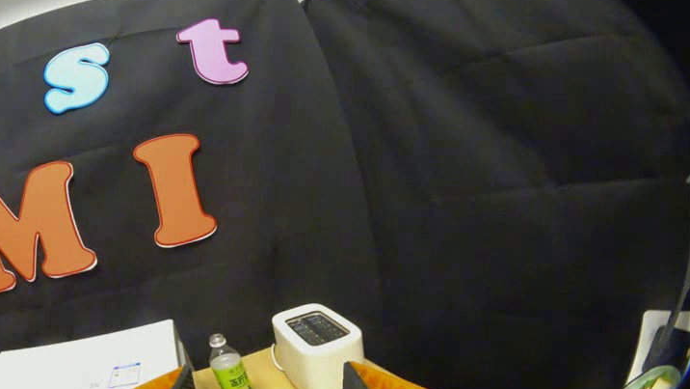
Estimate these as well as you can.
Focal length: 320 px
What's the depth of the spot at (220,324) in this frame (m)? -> 0.682 m
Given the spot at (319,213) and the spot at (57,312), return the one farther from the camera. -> the spot at (319,213)
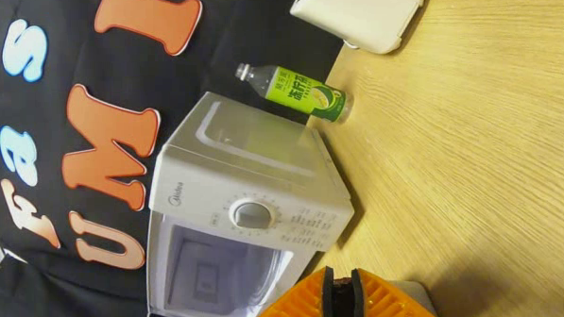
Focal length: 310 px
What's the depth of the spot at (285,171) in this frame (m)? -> 0.351 m
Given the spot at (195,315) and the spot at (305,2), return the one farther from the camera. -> the spot at (195,315)
